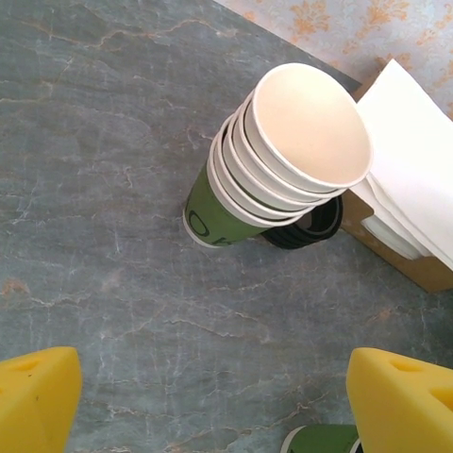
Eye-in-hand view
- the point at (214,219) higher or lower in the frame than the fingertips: higher
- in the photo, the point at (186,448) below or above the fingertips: below
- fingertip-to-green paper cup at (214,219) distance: 0.21 m
